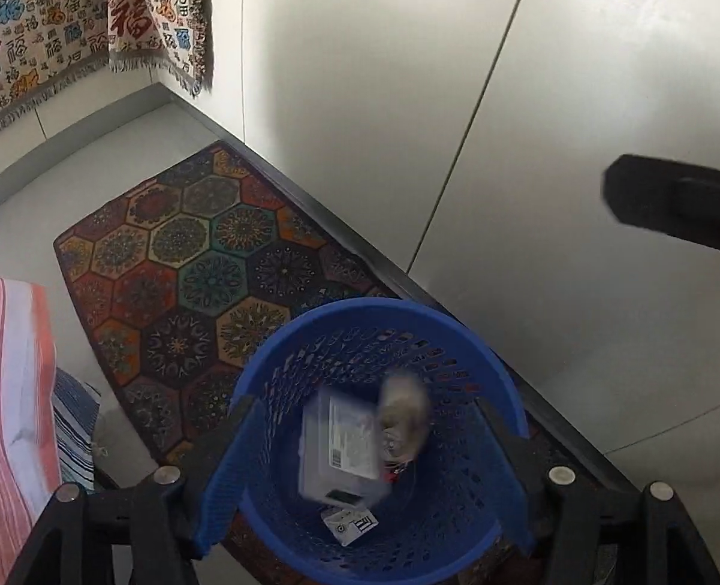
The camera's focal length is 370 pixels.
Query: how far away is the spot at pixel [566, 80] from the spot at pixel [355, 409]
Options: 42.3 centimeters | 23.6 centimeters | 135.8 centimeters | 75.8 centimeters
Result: 42.3 centimeters
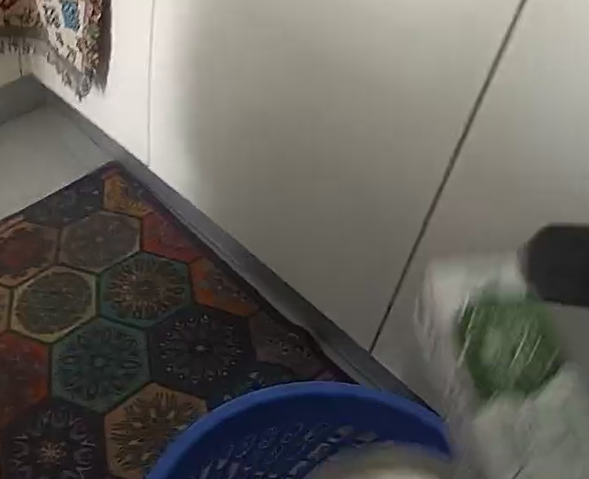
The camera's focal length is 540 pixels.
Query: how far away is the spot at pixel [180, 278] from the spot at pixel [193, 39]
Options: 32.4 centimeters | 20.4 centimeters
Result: 32.4 centimeters
